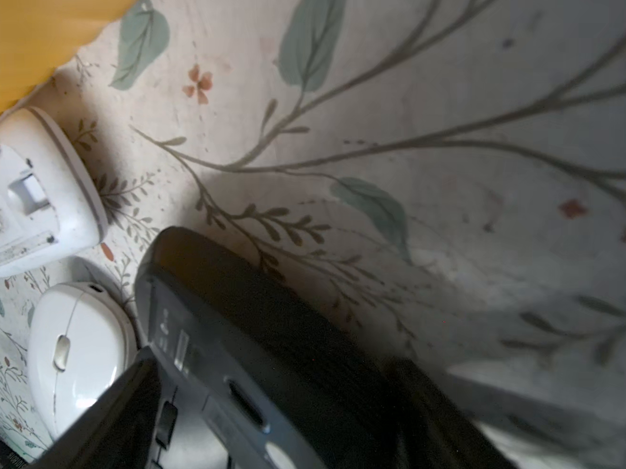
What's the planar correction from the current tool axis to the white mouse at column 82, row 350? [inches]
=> left: 3.5 in, down: 1.5 in
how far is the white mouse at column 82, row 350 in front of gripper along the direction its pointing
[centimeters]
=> 3.8 cm
